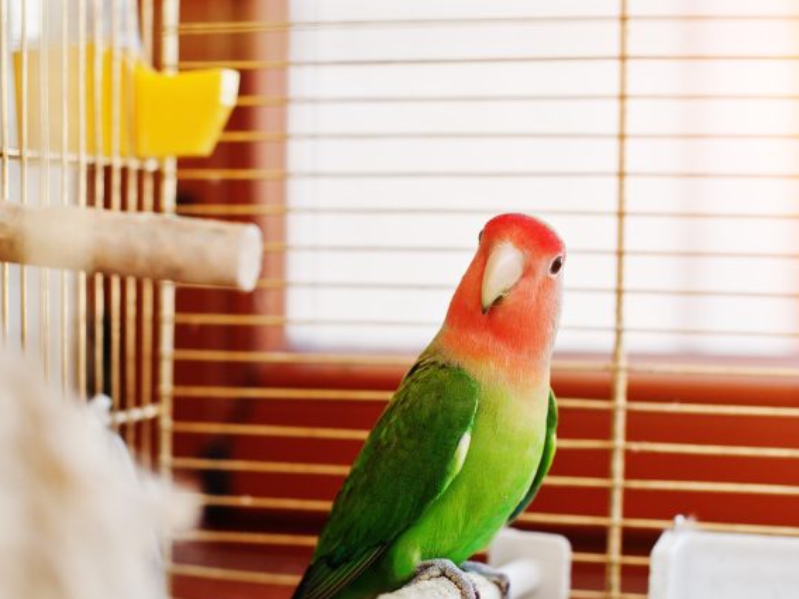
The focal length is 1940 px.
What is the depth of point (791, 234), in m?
0.645
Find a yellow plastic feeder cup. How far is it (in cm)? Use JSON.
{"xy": [182, 110], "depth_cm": 57.2}
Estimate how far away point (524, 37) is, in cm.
65.9
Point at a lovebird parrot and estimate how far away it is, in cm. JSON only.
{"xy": [448, 441], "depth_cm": 51.5}
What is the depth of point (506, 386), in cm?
52.3
